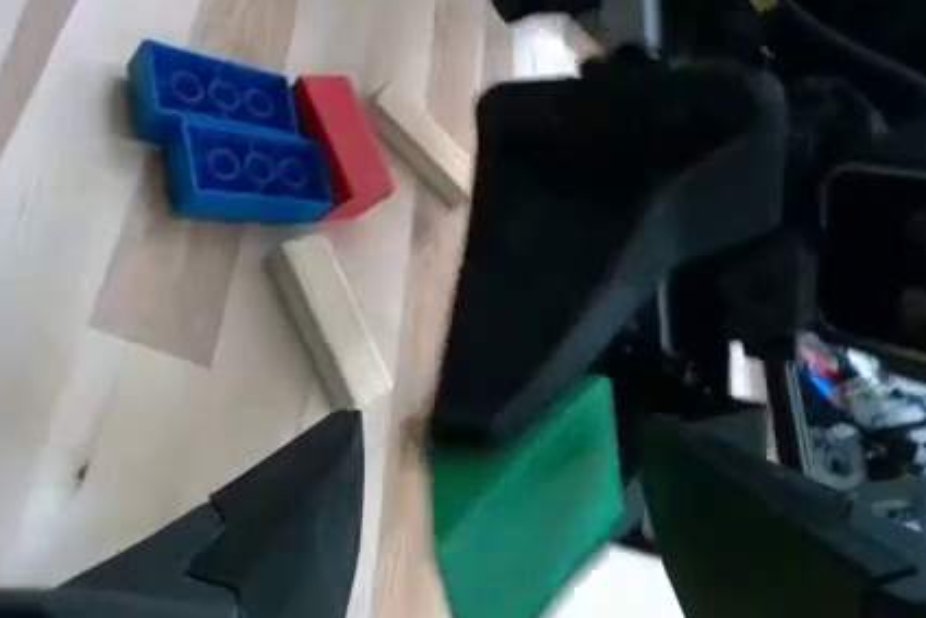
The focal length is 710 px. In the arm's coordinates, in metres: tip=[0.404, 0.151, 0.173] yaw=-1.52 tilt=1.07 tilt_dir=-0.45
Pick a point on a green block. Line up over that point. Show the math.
Green block: pixel (529, 494)
Where the gripper would land: (519, 441)
Gap right in the picture ≈ 0.000 m
Gap up in the picture ≈ -0.009 m
Picture right, in the arm's axes = (cos(yaw), sin(yaw)) = (cos(-1.52), sin(-1.52)) = (0.051, -0.999)
Picture up, in the arm's axes = (-sin(yaw), cos(yaw)) = (0.999, 0.051)
Move = gap right · picture right + gap up · picture up = 0.000 · (0.051, -0.999) + (-0.009) · (0.999, 0.051) = (-0.009, 0.000) m
Target = tip + move = (0.404, 0.151) + (-0.009, 0.000) = (0.395, 0.151) m
Distance to move = √((-0.009)² + 0.000²) = 0.009 m
Already lined up (within 0.02 m)? 0.009 < 0.02, so yes
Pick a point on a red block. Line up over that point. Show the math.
Red block: pixel (335, 123)
Where the gripper would land: (519, 441)
Gap right in the picture ≈ 0.038 m (as if seen from straight overhead; perspective puts the point's pixel left of the landing spot)
Gap up in the picture ≈ 0.194 m
Picture right, in the arm's axes = (cos(yaw), sin(yaw)) = (cos(-1.52), sin(-1.52)) = (0.051, -0.999)
Picture up, in the arm's axes = (-sin(yaw), cos(yaw)) = (0.999, 0.051)
Move = gap right · picture right + gap up · picture up = 0.038 · (0.051, -0.999) + 0.194 · (0.999, 0.051) = (0.196, -0.028) m
Target = tip + move = (0.404, 0.151) + (0.196, -0.028) = (0.600, 0.123) m
Distance to move = √(0.196² + (-0.028)²) = 0.198 m
Already lined up (within 0.02 m)? 0.198 ≥ 0.02, so no
